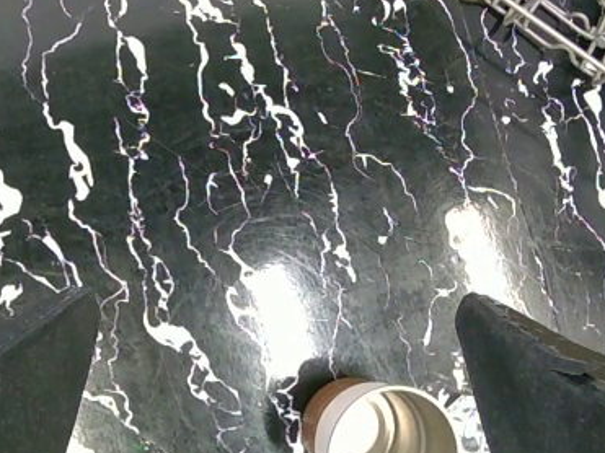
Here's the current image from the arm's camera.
Question: Is distance camera to point (132, 409) smaller than 200 mm? Return a boolean.
Answer: False

Question: Is distance camera to point (315, 105) smaller than 210 mm? Return a boolean.
Answer: False

Question: Is distance camera to point (219, 349) smaller than 280 mm? Return a boolean.
Answer: False

